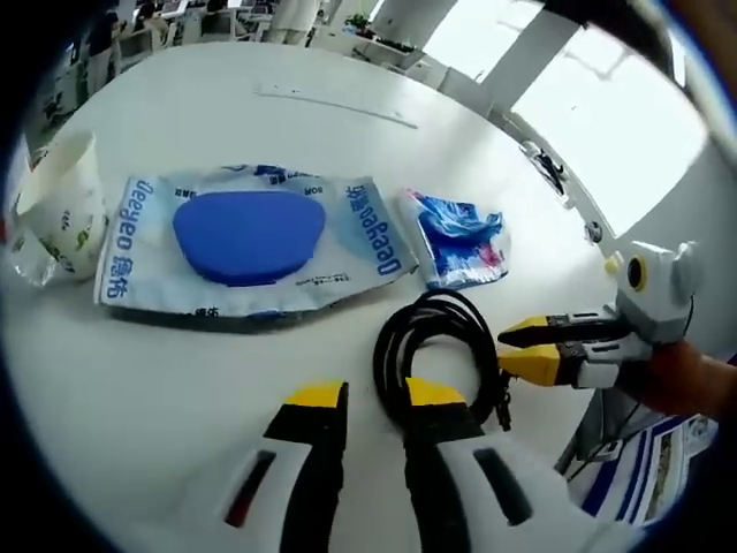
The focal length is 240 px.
Determine whether the blue oval lid near <248, 239> or the small blue crinkled plastic packet near <458, 239> is closer to the camera.
1. the small blue crinkled plastic packet
2. the blue oval lid
2. the blue oval lid

Which lies at the greater depth: the spot at <190, 222> or the spot at <488, 90>?
1. the spot at <488, 90>
2. the spot at <190, 222>
1. the spot at <488, 90>

Is the spot at <516, 95> nearer the camera than the spot at <280, 368>, or is it the reverse?
1. the spot at <516, 95>
2. the spot at <280, 368>
2. the spot at <280, 368>

Please determine how far apart the small blue crinkled plastic packet near <458, 239> and the blue oval lid near <248, 239> are.
1. 7.2 in
2. 3.5 in
3. 5.0 in
1. 7.2 in

